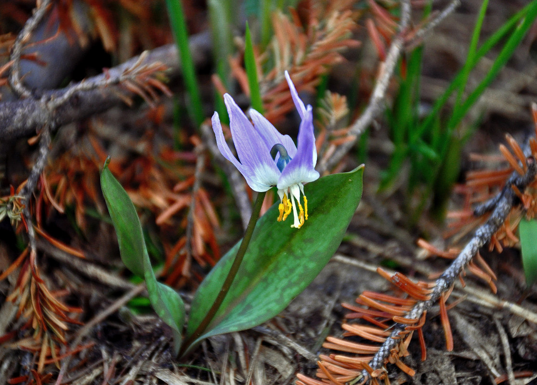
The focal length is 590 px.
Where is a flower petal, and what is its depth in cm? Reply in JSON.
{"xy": [251, 149], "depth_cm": 19.8}
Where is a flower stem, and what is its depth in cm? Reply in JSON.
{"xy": [229, 276], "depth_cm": 21.8}
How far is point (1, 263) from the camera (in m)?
0.26
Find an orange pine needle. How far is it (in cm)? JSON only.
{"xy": [446, 324], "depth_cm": 23.1}
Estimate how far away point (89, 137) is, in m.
0.30
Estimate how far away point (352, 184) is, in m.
0.21
